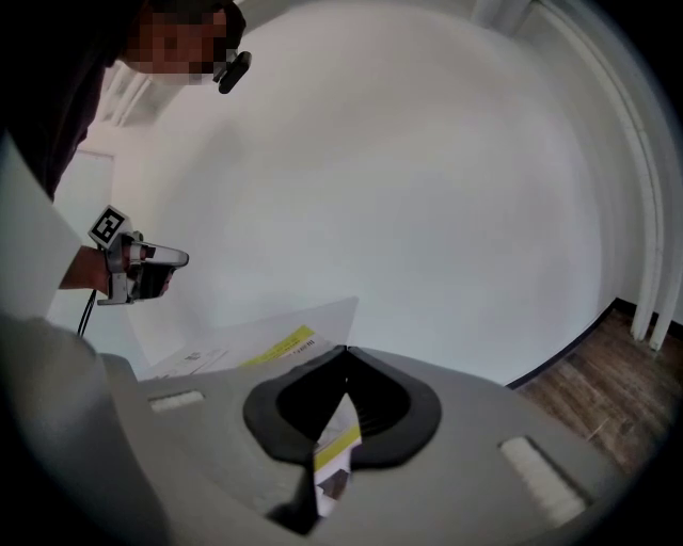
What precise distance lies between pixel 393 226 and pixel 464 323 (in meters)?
0.425

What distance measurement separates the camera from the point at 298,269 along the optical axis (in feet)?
1.816

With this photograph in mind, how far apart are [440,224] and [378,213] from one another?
0.645 feet

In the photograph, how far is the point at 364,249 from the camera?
1.652ft

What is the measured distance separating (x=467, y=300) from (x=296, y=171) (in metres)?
0.734

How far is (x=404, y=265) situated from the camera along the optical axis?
0.489 m

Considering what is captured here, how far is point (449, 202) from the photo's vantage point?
427 mm

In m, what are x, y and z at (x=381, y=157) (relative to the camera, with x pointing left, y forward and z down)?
(-0.118, 0.439, -0.363)

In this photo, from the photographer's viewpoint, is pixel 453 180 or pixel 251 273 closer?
pixel 453 180

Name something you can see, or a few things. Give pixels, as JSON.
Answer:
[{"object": "yellow-band book", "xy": [283, 347]}]

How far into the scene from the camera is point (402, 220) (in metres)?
0.467

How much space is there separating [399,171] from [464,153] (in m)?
0.241

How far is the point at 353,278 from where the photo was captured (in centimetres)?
52.6

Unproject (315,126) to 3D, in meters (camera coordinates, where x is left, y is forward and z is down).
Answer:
(0.100, 0.447, -0.511)

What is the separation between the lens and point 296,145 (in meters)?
0.470

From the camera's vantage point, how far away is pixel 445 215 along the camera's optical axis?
0.438 meters
